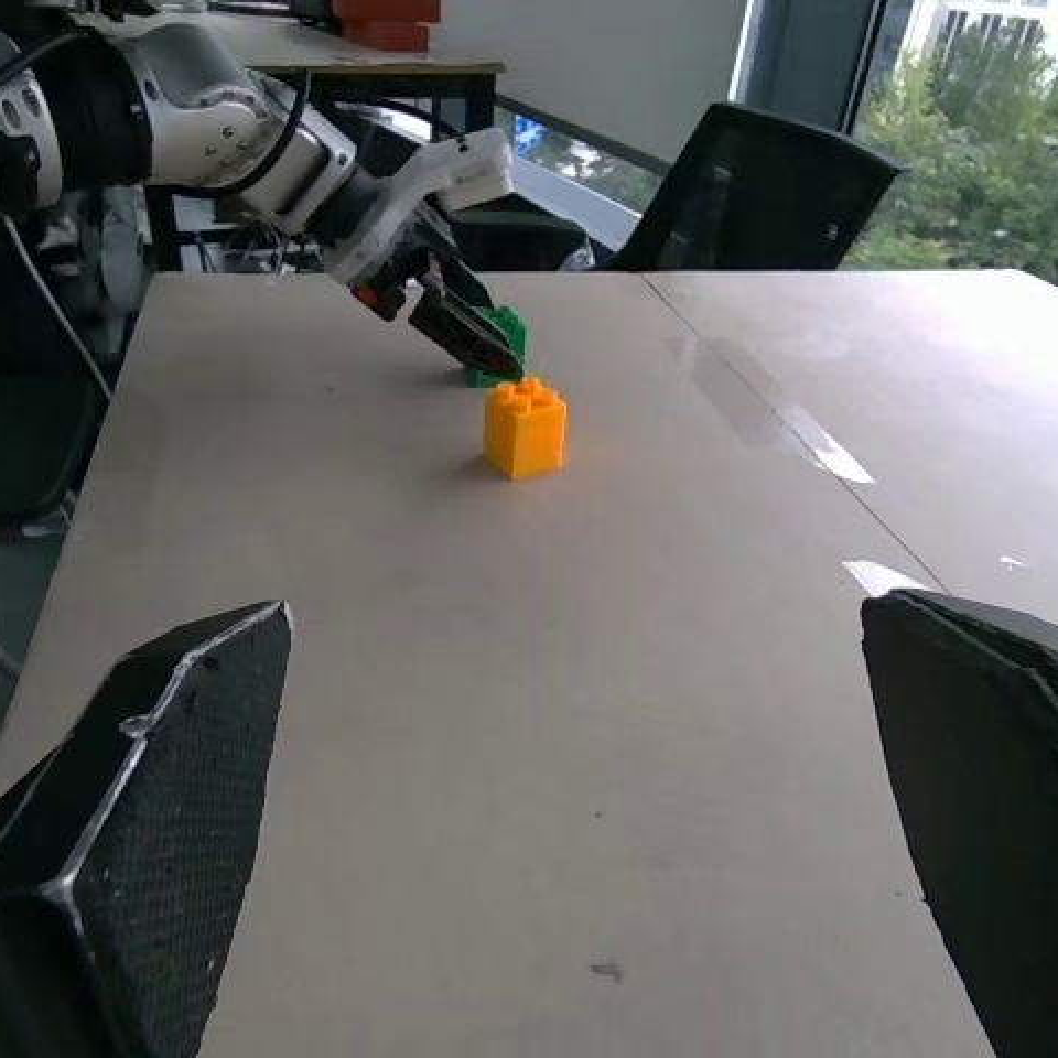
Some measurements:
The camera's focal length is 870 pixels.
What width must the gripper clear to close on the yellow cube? 1.6 inches
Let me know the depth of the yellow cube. 17.2 inches
